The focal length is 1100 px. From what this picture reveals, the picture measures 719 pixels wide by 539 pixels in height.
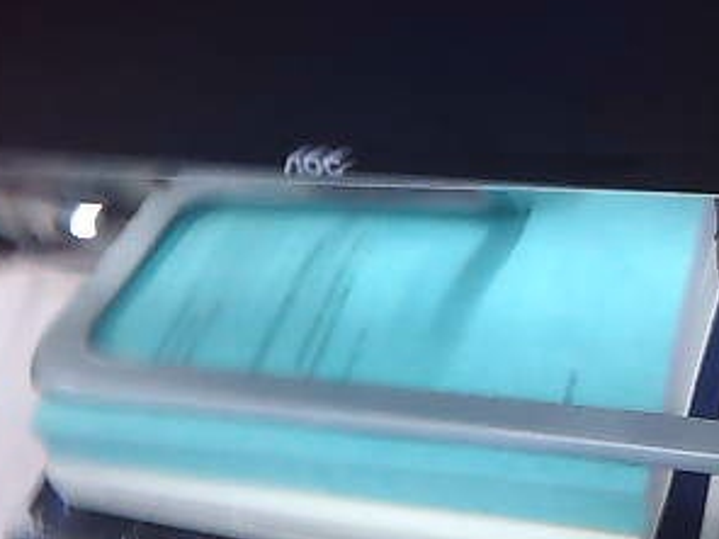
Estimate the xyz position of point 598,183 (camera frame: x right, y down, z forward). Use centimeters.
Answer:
(8.0, -2.9, 36.5)

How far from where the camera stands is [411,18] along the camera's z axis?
350 mm

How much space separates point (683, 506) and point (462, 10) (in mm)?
202

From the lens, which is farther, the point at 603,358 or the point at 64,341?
the point at 64,341

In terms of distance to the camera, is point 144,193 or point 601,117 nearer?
point 601,117

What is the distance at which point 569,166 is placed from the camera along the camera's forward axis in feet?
1.200

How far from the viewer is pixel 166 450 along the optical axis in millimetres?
463

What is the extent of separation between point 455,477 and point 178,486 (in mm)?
126

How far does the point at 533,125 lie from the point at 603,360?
10.6 cm

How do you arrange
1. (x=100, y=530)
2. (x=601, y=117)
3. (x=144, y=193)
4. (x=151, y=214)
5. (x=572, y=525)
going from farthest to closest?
(x=144, y=193)
(x=151, y=214)
(x=100, y=530)
(x=572, y=525)
(x=601, y=117)

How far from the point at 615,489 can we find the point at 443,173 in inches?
4.96

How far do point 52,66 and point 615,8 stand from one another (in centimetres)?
21.2

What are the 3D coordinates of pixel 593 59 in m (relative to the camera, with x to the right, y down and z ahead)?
(0.072, -0.065, 0.335)

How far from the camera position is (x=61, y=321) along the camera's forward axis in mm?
510

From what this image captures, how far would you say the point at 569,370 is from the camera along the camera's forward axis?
1.362ft

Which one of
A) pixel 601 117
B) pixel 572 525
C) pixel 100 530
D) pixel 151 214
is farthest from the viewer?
pixel 151 214

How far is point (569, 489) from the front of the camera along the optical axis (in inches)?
15.23

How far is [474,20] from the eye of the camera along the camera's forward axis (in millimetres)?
342

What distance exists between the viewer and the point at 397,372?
438 millimetres

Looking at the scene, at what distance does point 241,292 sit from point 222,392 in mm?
63

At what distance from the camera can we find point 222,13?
0.377 metres

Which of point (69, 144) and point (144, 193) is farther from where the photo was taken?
point (144, 193)

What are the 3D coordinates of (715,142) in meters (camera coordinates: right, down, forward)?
(0.112, -0.041, 0.338)
